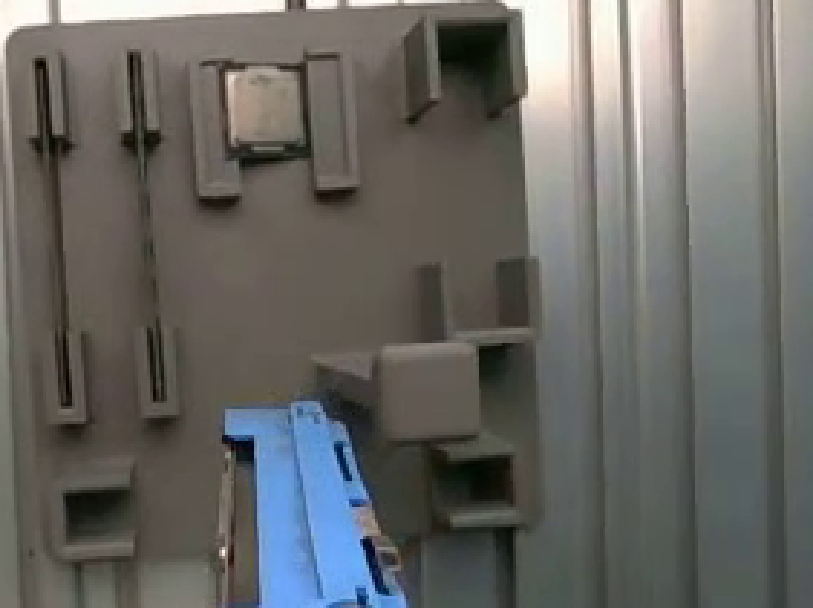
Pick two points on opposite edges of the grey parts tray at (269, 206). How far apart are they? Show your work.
Real size ≈ 20.6 cm
Opposite edges: (15, 298), (533, 268)
Size in pixels = √((533 − 15)² + (298 − 268)²) = 519 px
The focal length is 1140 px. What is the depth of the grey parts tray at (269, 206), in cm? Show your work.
Depth = focal length × real size / size in pixels = 1140 × 20.6 / 519 = 45.2 cm
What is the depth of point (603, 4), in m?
0.479
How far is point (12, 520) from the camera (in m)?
0.471
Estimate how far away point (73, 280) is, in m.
0.460
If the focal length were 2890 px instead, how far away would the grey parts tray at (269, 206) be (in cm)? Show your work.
Depth = focal length × real size / size in pixels = 2890 × 20.6 / 519 = 114.7 cm
